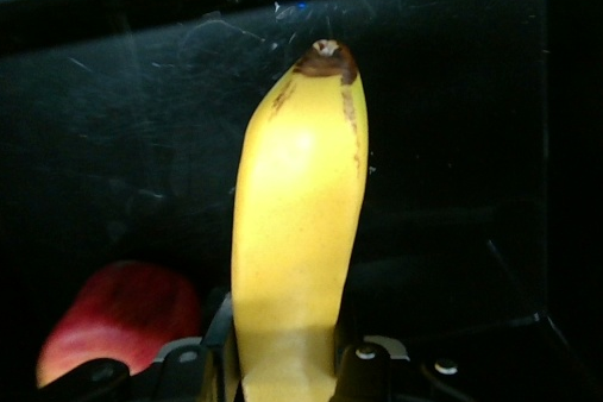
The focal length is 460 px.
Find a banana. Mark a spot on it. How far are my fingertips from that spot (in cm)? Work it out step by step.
Where the fingertips would meet: at (289, 318), depth ≈ 16.4 cm
Banana: at (300, 186), depth ≈ 13.0 cm
Ahead = object depth − fingertip depth = 13.0 − 16.4 = -3.4 cm
Right of the fingertips ≈ 0.5 cm
Down from the fingertips ≈ -5.0 cm
Distance = √(ahead² + right² + down²) = √((-3.4)² + 0.5² + (-5.0)²) = 6.1 cm
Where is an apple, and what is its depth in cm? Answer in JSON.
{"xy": [137, 306], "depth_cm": 21.5}
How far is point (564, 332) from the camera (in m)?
0.262
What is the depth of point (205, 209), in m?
0.251
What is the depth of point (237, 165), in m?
0.243
